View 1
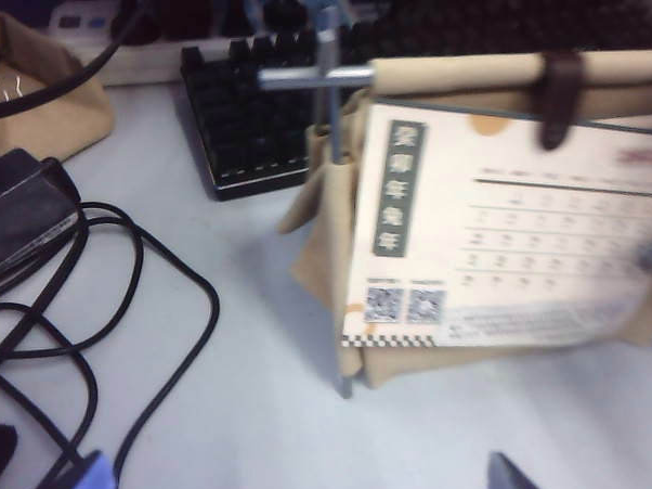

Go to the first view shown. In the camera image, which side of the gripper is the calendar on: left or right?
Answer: Right
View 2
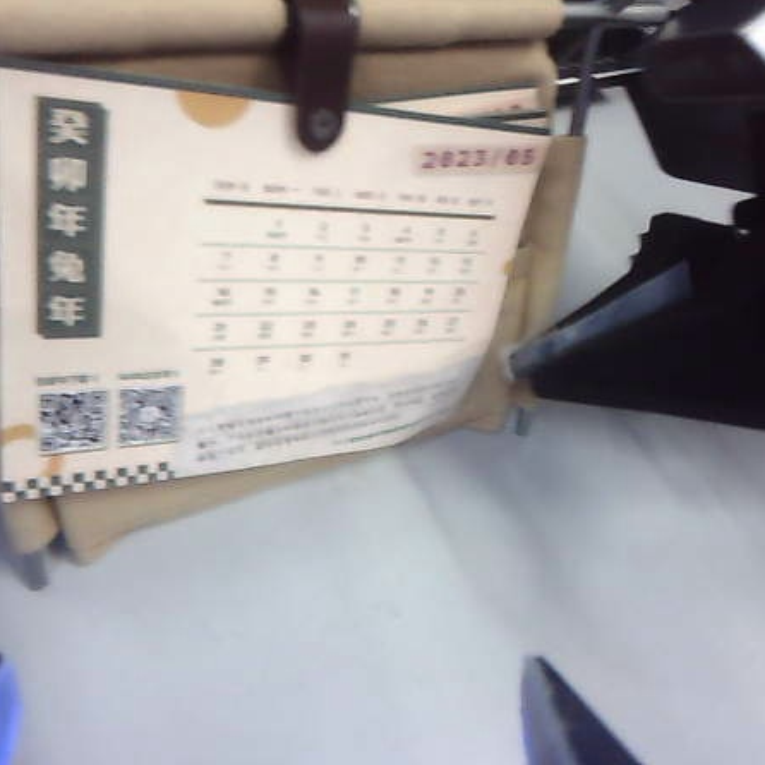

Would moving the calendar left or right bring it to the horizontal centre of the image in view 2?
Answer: Right
